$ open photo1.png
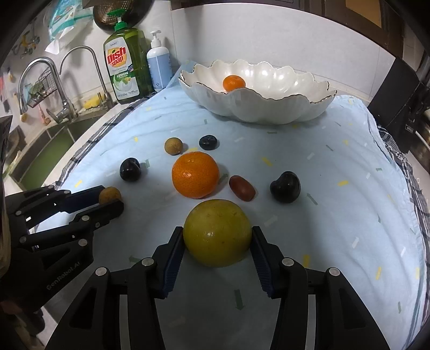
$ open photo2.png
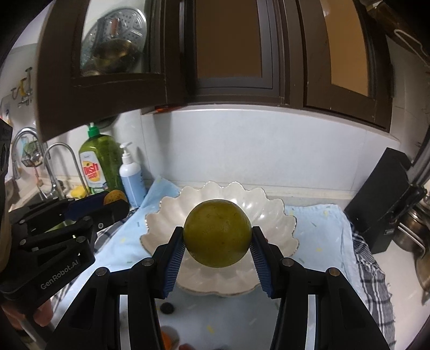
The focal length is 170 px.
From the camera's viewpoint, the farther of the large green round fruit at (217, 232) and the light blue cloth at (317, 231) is the light blue cloth.
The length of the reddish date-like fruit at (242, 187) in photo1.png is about 3.0 centimetres.
